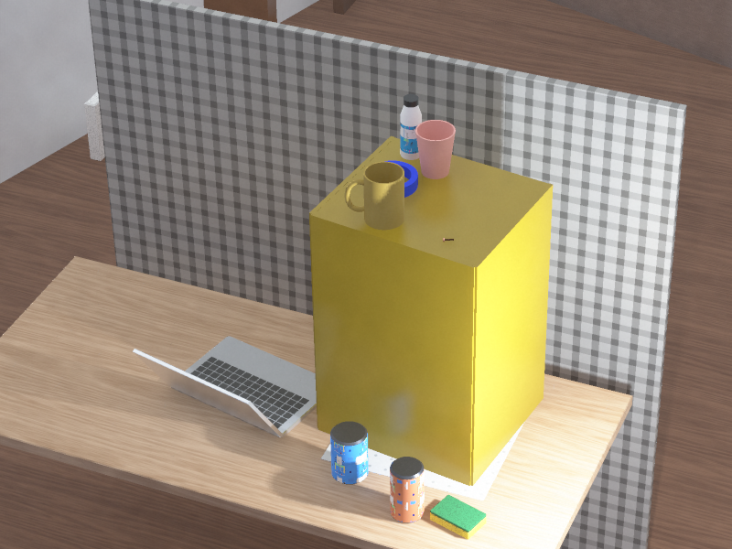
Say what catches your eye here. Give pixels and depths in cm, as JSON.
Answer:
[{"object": "mug", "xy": [381, 195], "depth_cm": 386.9}, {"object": "can", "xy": [349, 452], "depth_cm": 408.5}]

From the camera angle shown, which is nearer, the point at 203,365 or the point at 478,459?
the point at 478,459

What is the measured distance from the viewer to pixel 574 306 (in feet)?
14.858

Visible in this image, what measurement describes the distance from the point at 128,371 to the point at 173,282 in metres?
0.329

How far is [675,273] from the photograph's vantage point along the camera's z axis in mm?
5908

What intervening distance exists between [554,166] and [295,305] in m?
0.824

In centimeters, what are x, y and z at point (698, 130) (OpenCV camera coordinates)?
(104.9, -45.5, 652.1)

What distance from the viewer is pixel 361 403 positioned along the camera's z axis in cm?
416.7

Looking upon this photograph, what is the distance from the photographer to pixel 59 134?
6463mm

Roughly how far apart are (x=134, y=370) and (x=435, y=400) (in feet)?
2.469

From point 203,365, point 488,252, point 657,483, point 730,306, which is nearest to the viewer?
point 488,252

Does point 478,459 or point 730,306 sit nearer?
point 478,459

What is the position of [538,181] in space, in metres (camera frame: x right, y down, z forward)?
(0.337, -0.182, 4.040)

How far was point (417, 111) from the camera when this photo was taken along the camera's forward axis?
13.307 ft

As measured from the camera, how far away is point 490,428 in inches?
162.38

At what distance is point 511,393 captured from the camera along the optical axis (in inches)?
164.09

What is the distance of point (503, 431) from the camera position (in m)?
4.195

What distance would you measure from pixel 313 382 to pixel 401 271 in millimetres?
557
